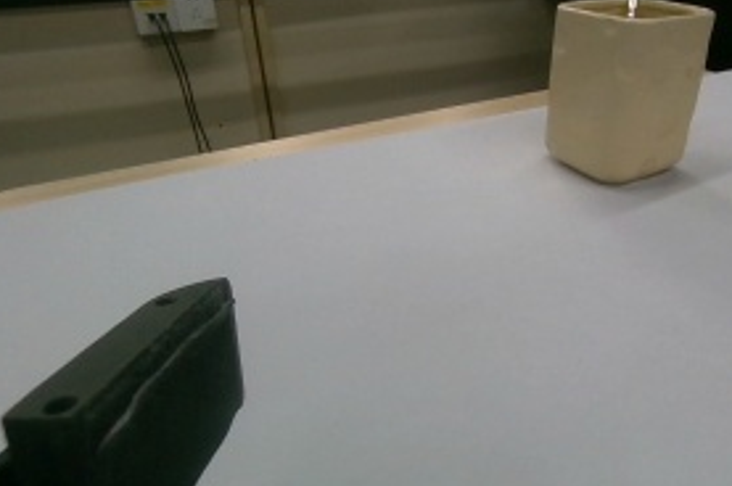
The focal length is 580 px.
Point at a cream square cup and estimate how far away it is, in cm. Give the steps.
Pixel: (624, 62)
Edge pixels: (551, 78), (695, 101)
Size in the image = √((695 − 551)² + (101 − 78)²) = 146 px
Actual size ≈ 9.6 cm
Depth = focal length × actual size / size in the image = 580 × 9.6 / 146 = 38.1 cm
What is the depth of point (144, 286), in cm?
29.9
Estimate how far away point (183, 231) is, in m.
0.346
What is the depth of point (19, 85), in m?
1.191
